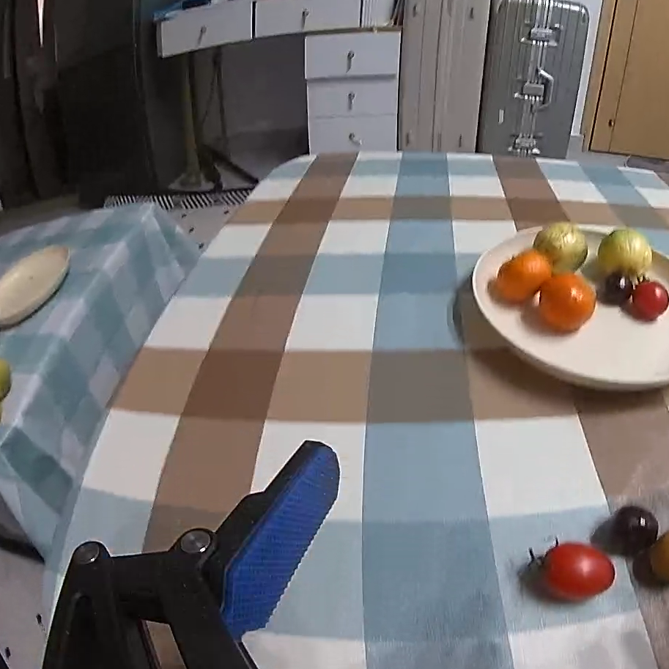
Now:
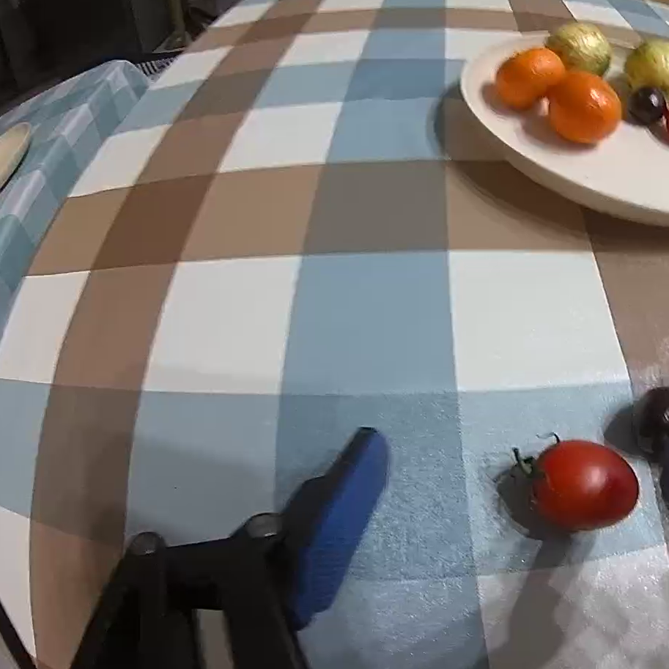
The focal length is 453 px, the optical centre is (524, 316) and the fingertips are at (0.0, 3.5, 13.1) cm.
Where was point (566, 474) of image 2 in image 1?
[564, 563]
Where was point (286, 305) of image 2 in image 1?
[361, 461]
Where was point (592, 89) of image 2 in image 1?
[572, 288]
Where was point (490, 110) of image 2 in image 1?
[495, 305]
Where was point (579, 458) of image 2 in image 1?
[572, 553]
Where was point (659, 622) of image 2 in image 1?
[633, 665]
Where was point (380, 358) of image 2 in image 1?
[432, 498]
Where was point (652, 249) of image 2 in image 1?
[623, 407]
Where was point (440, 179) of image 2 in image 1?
[462, 366]
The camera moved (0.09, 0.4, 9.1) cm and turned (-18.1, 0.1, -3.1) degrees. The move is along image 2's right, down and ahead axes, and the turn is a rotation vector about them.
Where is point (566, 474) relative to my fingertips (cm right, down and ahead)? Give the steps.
Same point in image 1: (564, 563)
Lens distortion: too large to triangulate
Depth: about 13.8 cm
Right of the camera: about 1.3 cm
Down from the camera: about 5.0 cm
From the fingertips = (right, down, depth) - fingertips = (1.3, 5.0, 13.8) - (0.0, 3.5, 13.1) = (1.3, 1.5, 0.7) cm
Would the fingertips close on that exact spot? maybe
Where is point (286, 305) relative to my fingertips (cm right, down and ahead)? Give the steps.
Same point in image 1: (361, 461)
Lens distortion: noticeable, but triangulation still works here
Corrected for the turn = (361, 461) rotated by (18.1, -0.1, 3.1) degrees = (364, 305)
Parallax in x = 364 - 286 = 78 px
Pixels from centre = 364 - 524 = -160 px
Depth = (focal length * move right - pixels from centre * move ahead) / parallax = (453 * 0.09 - (-160) * 9.1) / 78 = (40.77 - (-1456)) / 78 = 1496.77 / 78 = 19.2 cm
Right of the camera: about -11.2 cm
Down from the camera: about -0.5 cm
From the fingertips = (right, down, depth) - fingertips = (-11.2, -0.5, 19.2) - (0.0, 3.5, 13.1) = (-11.2, -4.0, 6.1) cm
Would the fingertips close on that exact spot? no
